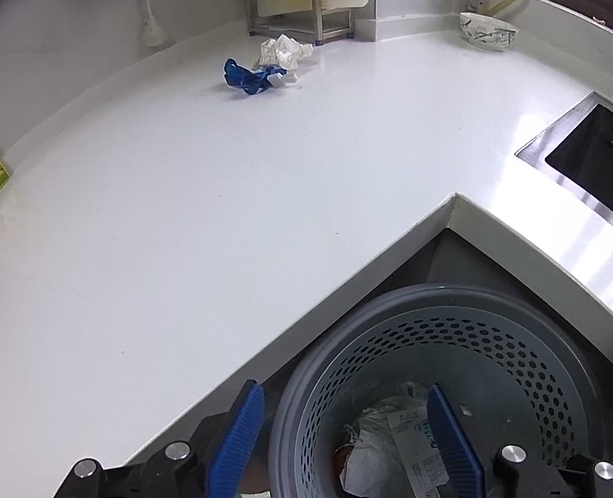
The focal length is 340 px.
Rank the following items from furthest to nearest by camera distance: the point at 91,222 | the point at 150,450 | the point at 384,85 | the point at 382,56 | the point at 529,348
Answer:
the point at 382,56 → the point at 384,85 → the point at 91,222 → the point at 529,348 → the point at 150,450

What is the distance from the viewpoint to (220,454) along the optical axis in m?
0.074

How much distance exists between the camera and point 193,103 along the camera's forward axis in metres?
0.380

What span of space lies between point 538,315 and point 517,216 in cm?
8.4

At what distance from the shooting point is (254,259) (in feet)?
0.664

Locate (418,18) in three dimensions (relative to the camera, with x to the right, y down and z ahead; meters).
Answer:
(0.191, -0.454, 0.505)

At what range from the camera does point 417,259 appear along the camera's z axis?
0.260m

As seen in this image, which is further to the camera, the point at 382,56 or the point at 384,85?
the point at 382,56

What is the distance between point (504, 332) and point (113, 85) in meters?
0.695

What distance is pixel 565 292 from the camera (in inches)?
6.98

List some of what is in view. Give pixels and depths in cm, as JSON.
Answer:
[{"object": "grey perforated trash basket", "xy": [552, 350], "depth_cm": 21.1}, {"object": "blue wrapper", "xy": [246, 80], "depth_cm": 36.3}, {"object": "long flat package", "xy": [436, 487], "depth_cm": 24.3}, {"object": "patterned bowl", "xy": [487, 32], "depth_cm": 44.6}]

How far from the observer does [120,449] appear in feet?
0.441

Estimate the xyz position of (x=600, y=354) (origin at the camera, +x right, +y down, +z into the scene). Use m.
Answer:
(0.219, 0.070, 0.169)

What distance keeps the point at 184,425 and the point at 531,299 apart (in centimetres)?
26.6

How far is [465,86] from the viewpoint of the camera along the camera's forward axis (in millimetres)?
353

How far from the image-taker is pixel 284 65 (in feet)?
1.207

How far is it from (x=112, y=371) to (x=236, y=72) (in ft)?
1.184

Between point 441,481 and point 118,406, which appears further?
point 441,481
